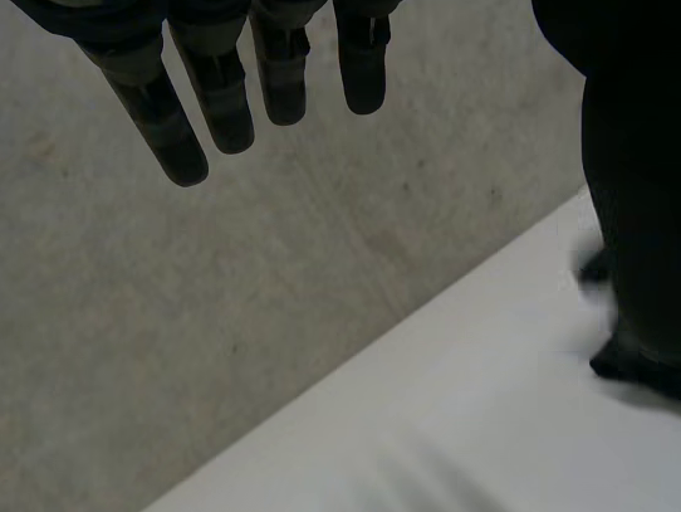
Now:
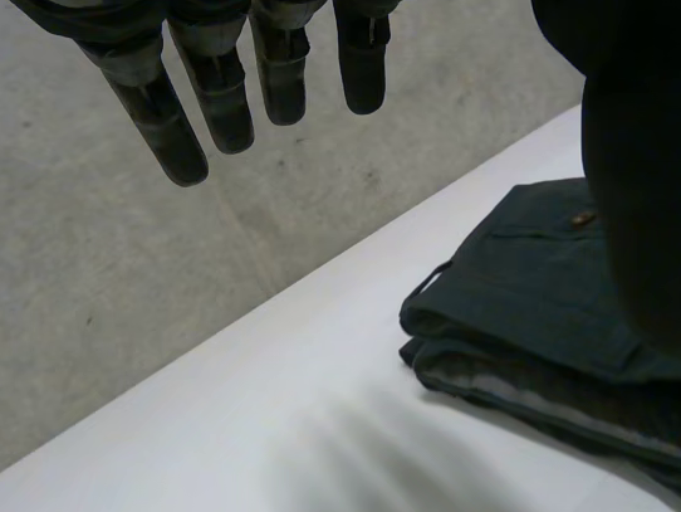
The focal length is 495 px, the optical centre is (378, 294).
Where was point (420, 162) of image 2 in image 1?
[542, 176]
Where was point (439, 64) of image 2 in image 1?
[555, 75]
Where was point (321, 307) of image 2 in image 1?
[463, 326]
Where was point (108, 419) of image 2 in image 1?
[257, 444]
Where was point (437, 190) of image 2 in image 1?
[561, 203]
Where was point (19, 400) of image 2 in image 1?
[175, 426]
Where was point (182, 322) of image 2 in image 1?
[318, 348]
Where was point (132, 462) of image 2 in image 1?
[297, 485]
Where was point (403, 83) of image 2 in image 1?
[521, 98]
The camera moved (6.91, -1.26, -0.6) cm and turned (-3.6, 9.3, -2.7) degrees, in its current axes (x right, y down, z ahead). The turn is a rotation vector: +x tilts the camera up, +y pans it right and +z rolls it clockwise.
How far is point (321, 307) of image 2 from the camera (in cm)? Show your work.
Match in image 1: (463, 326)
Lens distortion: small
Without the rotation = (463, 326) rotated by (3.6, -9.3, 2.7) degrees = (381, 297)
Shift in x = 381 - 321 = 60 px
Pixels from centre = 381 - 378 = 3 px
Depth = (focal length * move right - pixels from centre * move ahead) / shift = (495 * 6.91 - 3 * (-0.6)) / 60 = (3420.45 - (-1.8)) / 60 = 3422.25 / 60 = 57.0 cm
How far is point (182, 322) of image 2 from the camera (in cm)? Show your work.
Match in image 1: (318, 348)
Lens distortion: small
Without the rotation = (318, 348) rotated by (3.6, -9.3, 2.7) degrees = (233, 313)
Shift in x = 233 - 182 = 51 px
Pixels from centre = 233 - 378 = -145 px
Depth = (focal length * move right - pixels from centre * move ahead) / shift = (495 * 6.91 - (-145) * (-0.6)) / 51 = (3420.45 - 87) / 51 = 3333.45 / 51 = 65.4 cm
